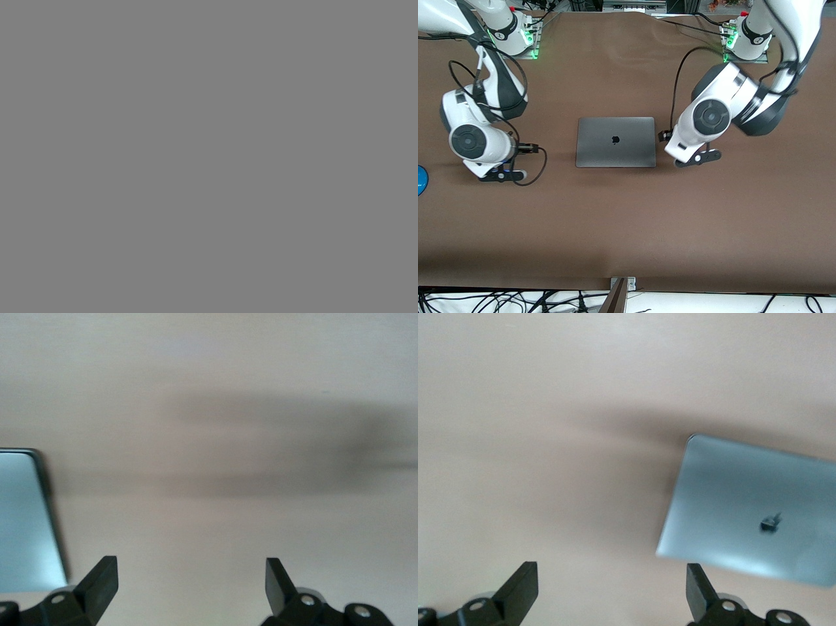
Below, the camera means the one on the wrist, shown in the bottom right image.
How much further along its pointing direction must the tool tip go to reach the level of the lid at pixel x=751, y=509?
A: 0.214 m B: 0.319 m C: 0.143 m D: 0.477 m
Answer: A
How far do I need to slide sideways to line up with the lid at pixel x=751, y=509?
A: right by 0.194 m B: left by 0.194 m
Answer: A
